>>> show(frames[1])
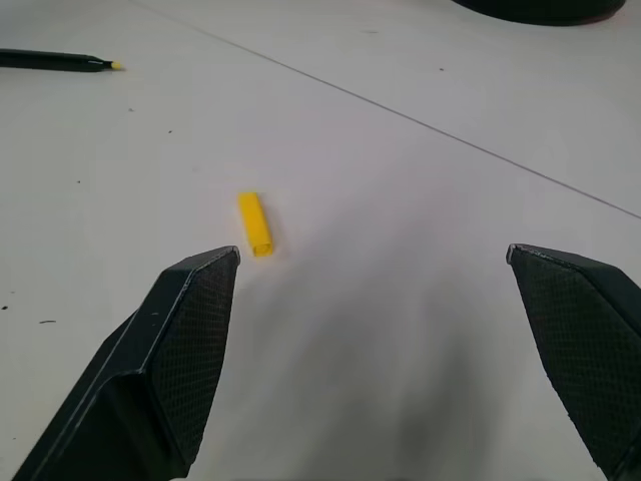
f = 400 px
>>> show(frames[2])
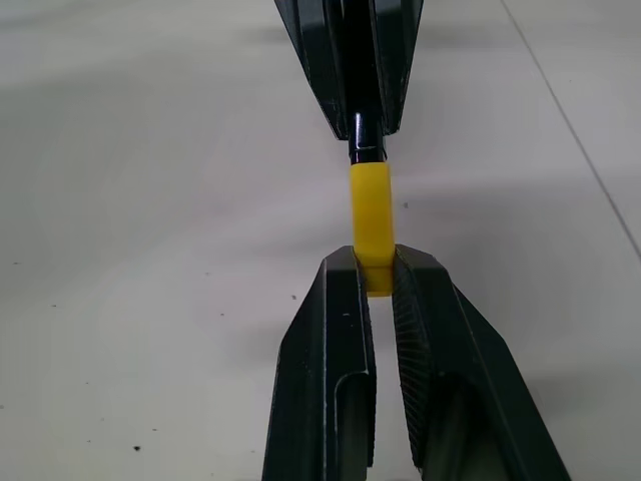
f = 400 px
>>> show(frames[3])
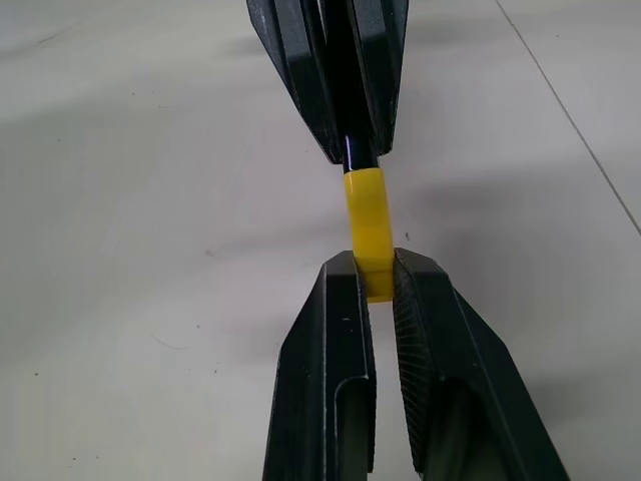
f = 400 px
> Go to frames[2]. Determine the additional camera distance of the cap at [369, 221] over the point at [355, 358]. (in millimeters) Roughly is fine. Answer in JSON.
{"result_mm": 31}
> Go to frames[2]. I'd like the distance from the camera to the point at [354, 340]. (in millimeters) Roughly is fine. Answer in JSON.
{"result_mm": 64}
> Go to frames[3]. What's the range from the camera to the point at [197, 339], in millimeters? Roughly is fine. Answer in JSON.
{"result_mm": 154}
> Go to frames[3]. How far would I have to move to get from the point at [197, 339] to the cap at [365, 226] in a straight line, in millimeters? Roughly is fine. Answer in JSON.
{"result_mm": 95}
